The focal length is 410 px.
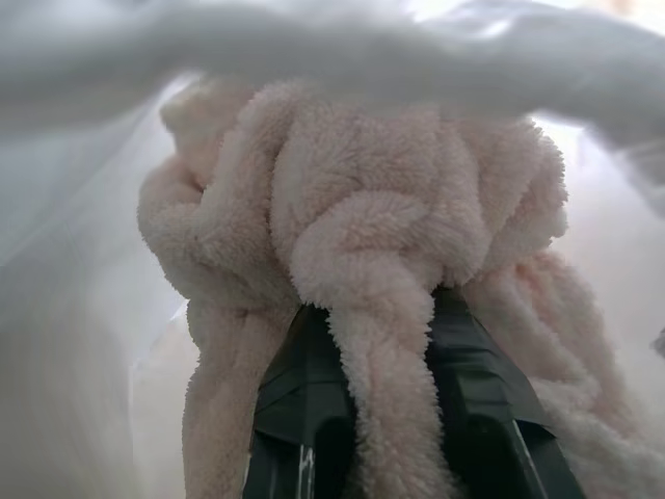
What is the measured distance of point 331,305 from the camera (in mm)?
62

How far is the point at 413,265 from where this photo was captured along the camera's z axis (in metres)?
0.06

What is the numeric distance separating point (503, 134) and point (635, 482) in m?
0.06

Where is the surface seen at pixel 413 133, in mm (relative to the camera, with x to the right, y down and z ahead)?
(14, -19, 68)

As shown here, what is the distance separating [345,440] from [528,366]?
48mm

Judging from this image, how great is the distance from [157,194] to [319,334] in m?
0.05

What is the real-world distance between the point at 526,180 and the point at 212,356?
0.242ft

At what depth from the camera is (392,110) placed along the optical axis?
7.0 cm

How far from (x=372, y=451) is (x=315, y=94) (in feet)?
0.19

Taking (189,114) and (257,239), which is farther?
(189,114)

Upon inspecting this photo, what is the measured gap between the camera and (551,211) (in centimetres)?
8.5

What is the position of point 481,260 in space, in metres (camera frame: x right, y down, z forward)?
(0.026, 0.002, 0.070)

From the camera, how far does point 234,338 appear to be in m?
0.09

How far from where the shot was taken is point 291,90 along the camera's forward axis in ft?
0.24

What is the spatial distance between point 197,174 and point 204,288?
2.8 cm

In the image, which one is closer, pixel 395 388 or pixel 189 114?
pixel 395 388

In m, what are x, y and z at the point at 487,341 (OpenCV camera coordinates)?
(0.024, 0.014, 0.061)

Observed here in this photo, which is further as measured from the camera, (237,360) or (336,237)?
(237,360)

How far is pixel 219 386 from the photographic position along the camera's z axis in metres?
0.09

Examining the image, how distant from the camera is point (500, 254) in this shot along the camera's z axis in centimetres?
8.4

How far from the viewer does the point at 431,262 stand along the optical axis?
2.56 inches
